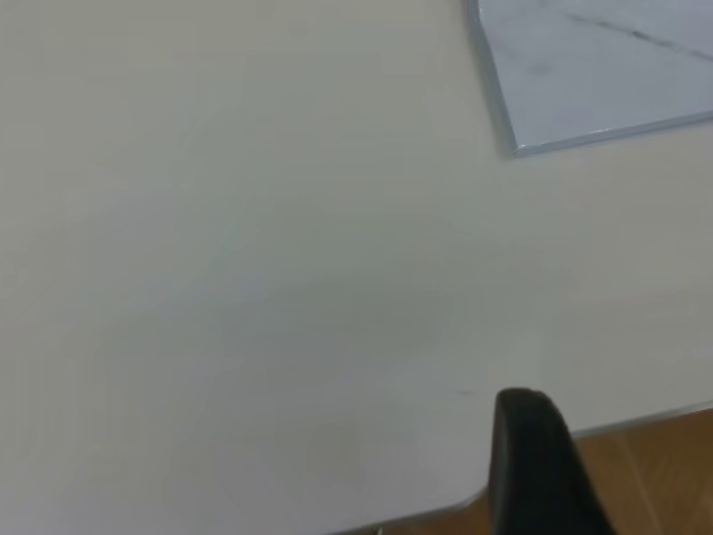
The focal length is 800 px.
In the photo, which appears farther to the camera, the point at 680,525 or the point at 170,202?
the point at 680,525

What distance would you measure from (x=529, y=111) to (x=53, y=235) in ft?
1.039

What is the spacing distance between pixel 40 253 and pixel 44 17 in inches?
7.60

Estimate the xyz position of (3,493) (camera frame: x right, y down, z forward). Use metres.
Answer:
(-0.193, 0.124, 0.444)

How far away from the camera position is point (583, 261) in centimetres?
48.8

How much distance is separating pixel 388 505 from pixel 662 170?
26.9cm

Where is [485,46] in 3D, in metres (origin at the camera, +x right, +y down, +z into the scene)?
(0.089, -0.152, 0.556)

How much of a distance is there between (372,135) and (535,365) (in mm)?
184

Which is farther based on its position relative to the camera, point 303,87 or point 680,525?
point 680,525

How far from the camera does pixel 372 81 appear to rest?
21.67 inches

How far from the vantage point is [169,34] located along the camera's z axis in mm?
576

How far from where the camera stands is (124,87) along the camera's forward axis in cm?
55.8

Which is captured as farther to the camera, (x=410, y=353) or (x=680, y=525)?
(x=680, y=525)

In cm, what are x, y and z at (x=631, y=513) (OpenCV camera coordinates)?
(44.2, 39.5, 131.4)

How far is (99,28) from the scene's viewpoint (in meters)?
0.581

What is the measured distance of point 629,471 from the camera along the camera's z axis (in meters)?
1.341

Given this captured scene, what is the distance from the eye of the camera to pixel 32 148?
53.9 centimetres

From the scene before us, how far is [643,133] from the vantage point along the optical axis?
52.4 centimetres

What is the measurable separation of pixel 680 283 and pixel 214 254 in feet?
0.918

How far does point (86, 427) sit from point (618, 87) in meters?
0.395

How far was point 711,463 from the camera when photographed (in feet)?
4.398
